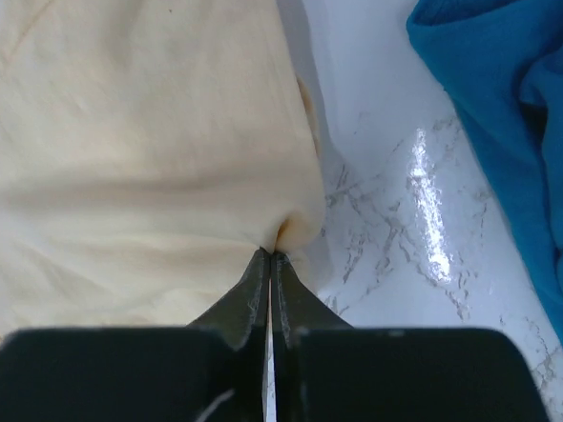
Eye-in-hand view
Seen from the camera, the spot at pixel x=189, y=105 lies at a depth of 6.0 inches.
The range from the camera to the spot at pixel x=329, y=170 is 6.3 inches.
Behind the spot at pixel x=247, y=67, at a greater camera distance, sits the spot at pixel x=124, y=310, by 1.4 inches.
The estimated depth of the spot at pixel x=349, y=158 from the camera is 6.2 inches.
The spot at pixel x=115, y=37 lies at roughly 5.8 inches from the camera.
